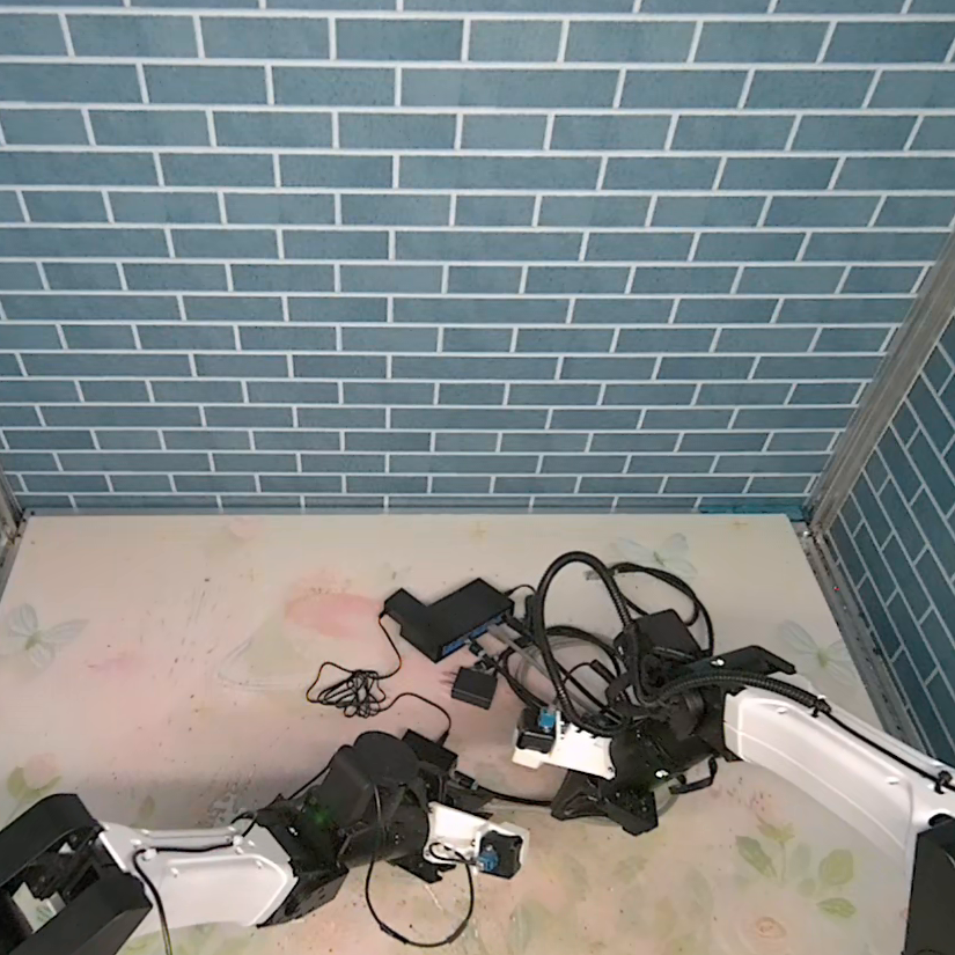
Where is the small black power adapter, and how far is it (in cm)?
(474, 685), 103.7 cm
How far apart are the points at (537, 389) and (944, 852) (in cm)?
77.1
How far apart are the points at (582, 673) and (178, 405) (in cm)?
66.3
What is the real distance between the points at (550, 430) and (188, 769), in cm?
64.8
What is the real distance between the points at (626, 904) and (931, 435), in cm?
68.4
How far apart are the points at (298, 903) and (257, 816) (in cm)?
7.2
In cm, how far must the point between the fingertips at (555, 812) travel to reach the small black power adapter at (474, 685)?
22.2
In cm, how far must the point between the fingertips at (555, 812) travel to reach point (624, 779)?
11.0
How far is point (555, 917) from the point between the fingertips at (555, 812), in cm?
11.8
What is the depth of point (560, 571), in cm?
80.5
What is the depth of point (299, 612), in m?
1.126
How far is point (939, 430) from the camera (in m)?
1.022
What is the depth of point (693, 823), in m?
0.931
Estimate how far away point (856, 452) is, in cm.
118.3
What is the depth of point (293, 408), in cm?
114.1
